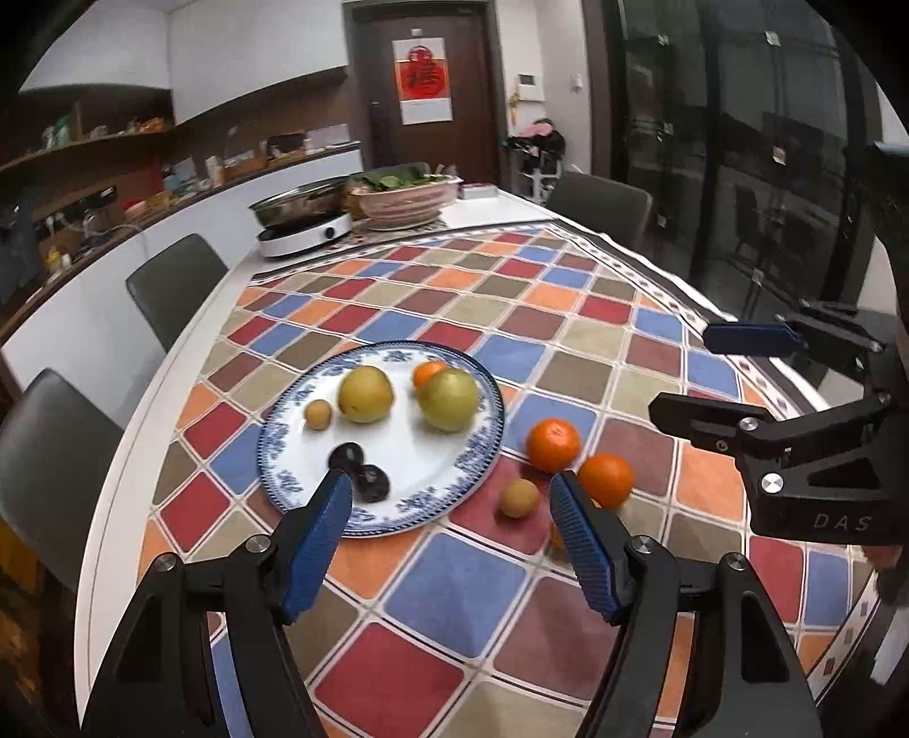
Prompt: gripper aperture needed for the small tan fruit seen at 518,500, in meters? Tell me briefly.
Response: Approximately 0.028 m.

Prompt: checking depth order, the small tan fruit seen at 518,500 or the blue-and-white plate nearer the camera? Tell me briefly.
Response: Should be the small tan fruit.

